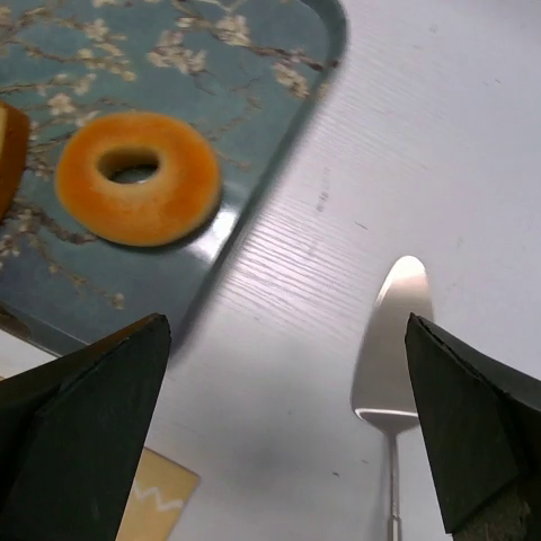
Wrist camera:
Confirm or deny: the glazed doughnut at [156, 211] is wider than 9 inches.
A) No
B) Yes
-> A
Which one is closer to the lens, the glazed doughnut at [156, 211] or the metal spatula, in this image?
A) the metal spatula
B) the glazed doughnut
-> B
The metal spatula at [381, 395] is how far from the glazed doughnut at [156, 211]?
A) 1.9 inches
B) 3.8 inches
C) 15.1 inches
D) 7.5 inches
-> D
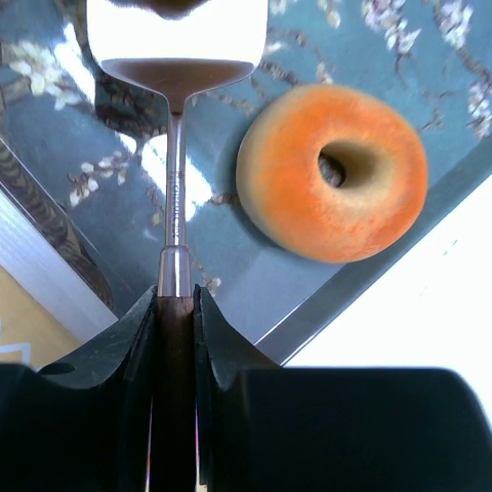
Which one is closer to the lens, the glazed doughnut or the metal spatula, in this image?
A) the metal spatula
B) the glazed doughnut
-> A
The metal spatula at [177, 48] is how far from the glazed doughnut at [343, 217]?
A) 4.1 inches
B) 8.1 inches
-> A
